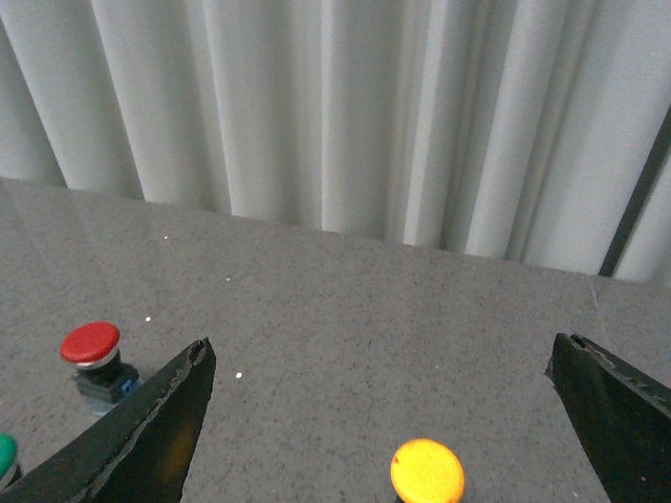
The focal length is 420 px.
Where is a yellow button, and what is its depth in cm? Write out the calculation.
Pixel: (427, 472)
Edges: (390, 471), (463, 471)
Size in pixels = 463 - 390 = 73 px
Real size ~ 3.9 cm
Distance from the camera = focal length * real size / size in pixels = 420 * 3.9 / 73 = 22.4 cm
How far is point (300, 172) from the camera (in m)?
0.607
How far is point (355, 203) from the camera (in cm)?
57.3
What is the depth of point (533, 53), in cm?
41.0
